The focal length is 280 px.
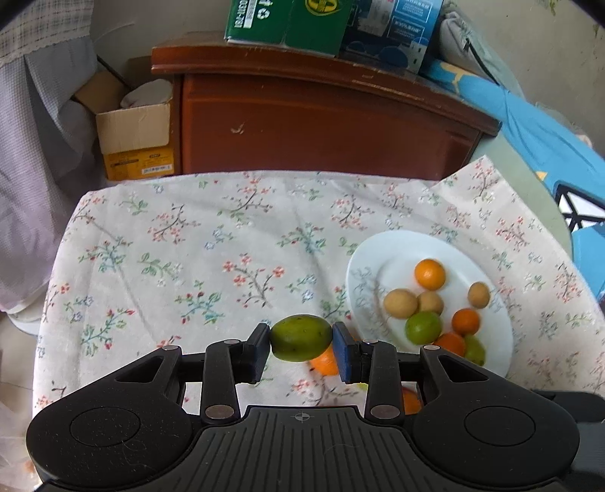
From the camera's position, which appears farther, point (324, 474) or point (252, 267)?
point (252, 267)

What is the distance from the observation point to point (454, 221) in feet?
1.283

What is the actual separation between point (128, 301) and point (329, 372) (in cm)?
17.1

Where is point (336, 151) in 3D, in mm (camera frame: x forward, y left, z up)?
(344, -43, 142)

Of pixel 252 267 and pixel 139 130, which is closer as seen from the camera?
pixel 252 267

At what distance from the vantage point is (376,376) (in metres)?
0.079

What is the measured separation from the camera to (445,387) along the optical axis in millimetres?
64

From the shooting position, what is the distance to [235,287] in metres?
0.238

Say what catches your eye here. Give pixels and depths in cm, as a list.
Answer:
- green fruit (301,338): 14.4 cm

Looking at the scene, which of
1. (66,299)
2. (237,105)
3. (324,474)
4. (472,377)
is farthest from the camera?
(237,105)

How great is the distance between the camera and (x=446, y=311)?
264mm

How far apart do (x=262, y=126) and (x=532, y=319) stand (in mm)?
430

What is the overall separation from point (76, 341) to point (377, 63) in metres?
0.526

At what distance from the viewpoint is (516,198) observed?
32.7cm

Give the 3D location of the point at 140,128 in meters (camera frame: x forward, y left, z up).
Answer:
(0.342, 0.248, 0.203)

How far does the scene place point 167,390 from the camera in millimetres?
69

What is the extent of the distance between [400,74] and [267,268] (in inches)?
11.24

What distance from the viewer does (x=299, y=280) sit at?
255mm
